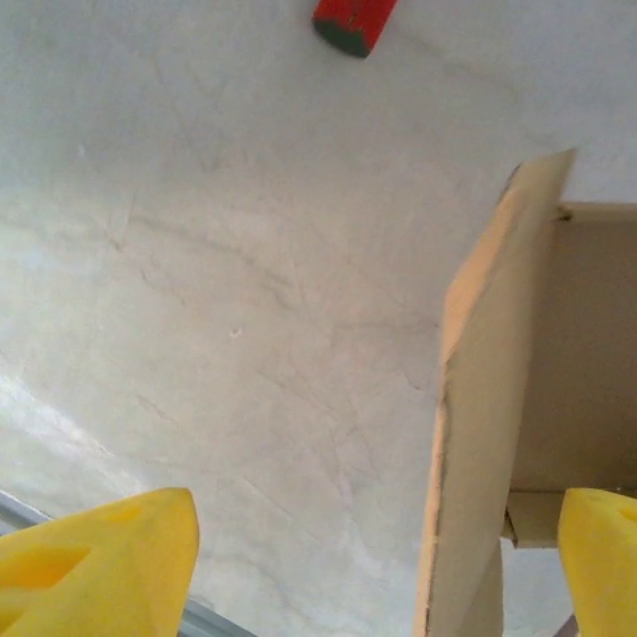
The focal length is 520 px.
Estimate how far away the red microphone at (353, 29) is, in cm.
30.4
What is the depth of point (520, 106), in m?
0.398
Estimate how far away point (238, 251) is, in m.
0.331
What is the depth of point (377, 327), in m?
0.396
